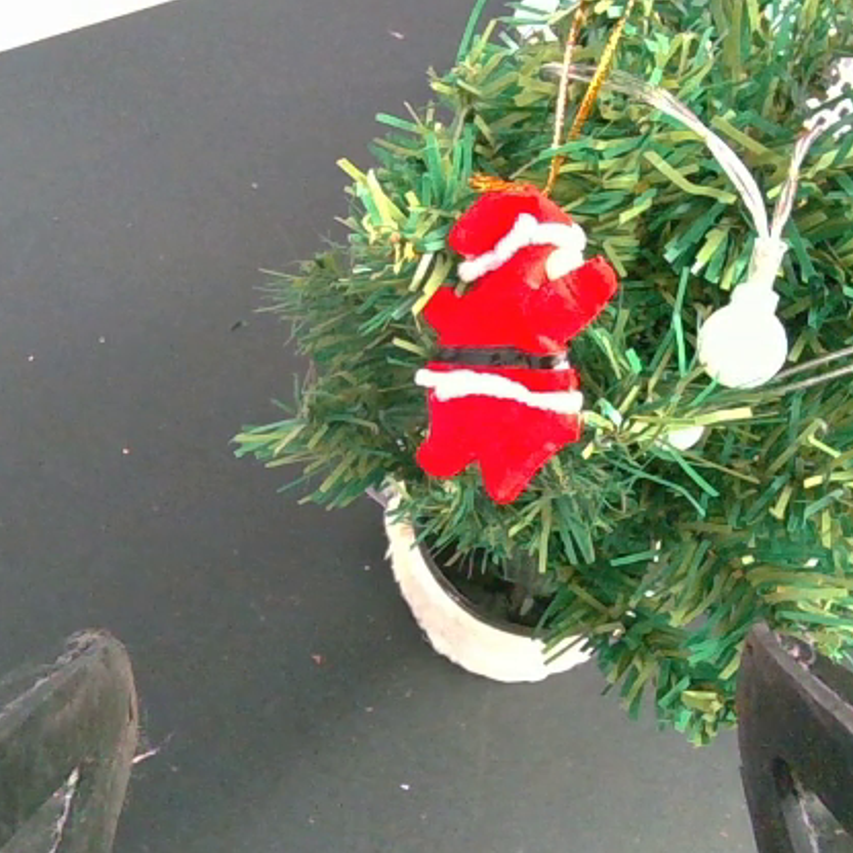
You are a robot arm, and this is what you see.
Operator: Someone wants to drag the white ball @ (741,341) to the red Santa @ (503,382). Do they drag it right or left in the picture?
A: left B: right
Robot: A: left
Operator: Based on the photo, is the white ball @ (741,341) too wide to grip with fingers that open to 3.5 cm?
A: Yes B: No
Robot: B: No
